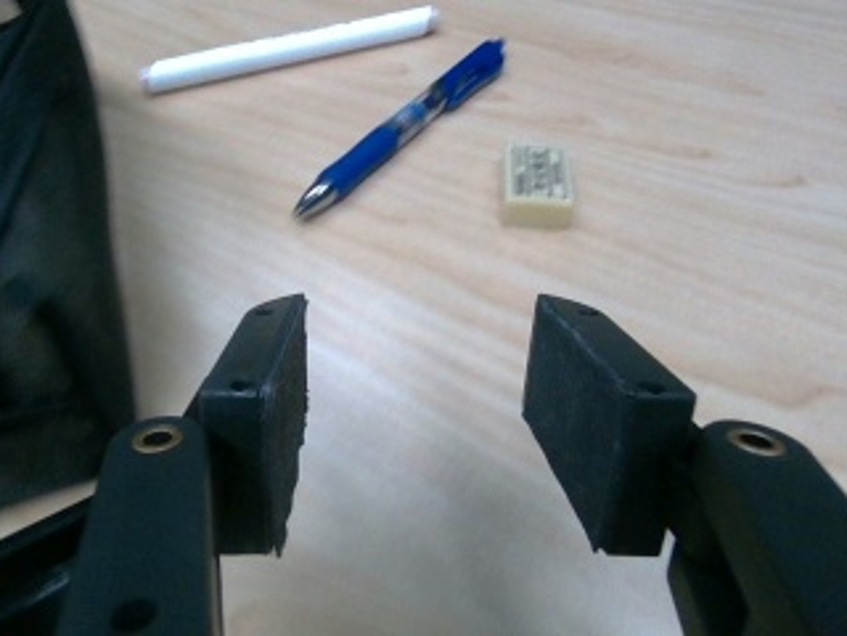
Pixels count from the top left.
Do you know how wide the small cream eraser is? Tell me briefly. The width of the small cream eraser is 2.2 centimeters.
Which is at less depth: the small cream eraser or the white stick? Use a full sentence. Of the small cream eraser and the white stick, the shallower in depth is the small cream eraser.
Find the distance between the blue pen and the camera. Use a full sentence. Relative to the camera, the blue pen sits at a depth of 25.3 centimeters.
